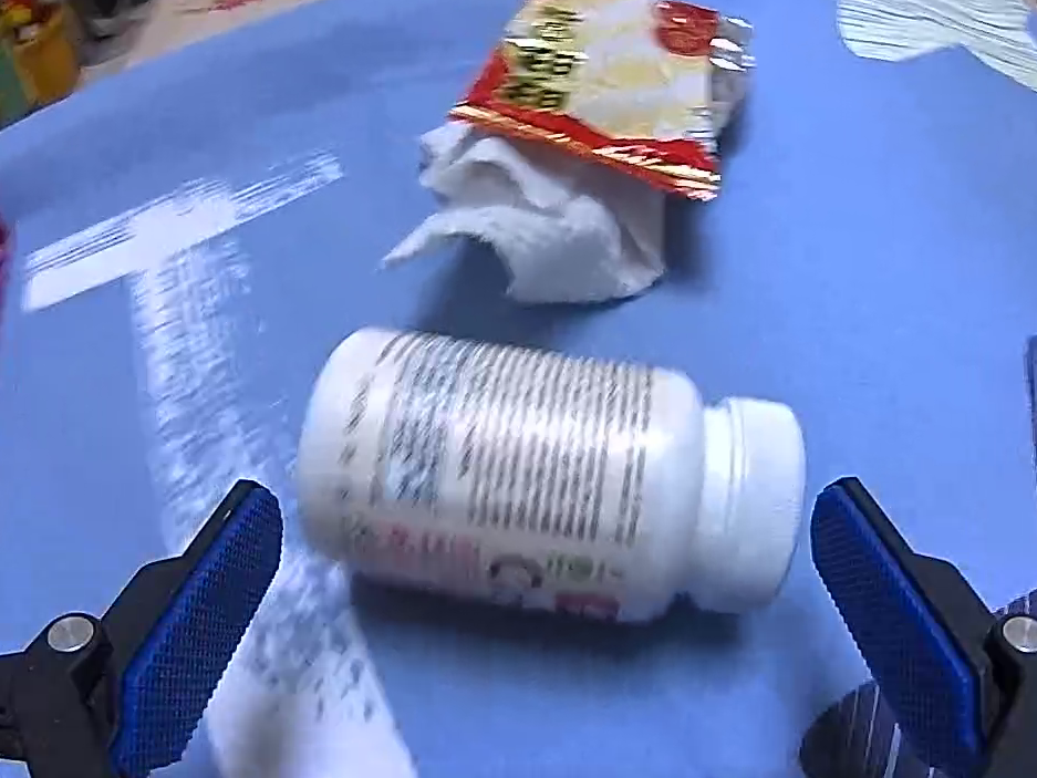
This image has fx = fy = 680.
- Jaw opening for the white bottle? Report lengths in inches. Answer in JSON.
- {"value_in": 1.6}
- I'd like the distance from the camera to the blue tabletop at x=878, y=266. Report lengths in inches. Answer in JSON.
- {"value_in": 7.1}
